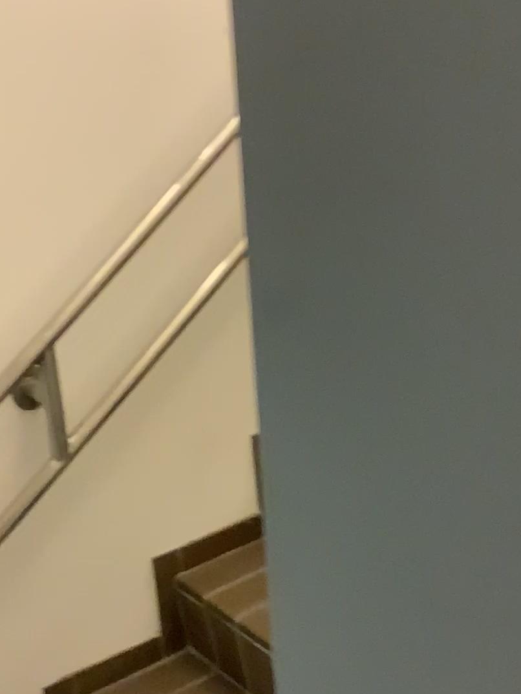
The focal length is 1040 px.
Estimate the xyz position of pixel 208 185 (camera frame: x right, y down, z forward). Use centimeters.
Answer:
(-10, -30, 195)

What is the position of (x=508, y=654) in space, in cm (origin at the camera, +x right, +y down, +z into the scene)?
(11, 13, 45)

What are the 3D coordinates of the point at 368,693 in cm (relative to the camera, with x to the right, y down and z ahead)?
(6, 18, 54)

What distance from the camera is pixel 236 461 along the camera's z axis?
213 centimetres

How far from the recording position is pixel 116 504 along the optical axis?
197 cm

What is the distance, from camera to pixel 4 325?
1.75 meters

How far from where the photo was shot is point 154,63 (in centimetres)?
183

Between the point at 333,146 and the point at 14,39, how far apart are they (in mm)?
1326

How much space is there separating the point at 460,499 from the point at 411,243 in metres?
0.11

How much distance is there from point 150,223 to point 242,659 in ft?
2.74

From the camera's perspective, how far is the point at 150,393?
1965 millimetres

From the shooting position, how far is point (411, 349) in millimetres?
453

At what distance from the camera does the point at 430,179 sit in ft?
1.39

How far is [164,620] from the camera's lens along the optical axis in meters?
2.10

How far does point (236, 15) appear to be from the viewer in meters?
0.52
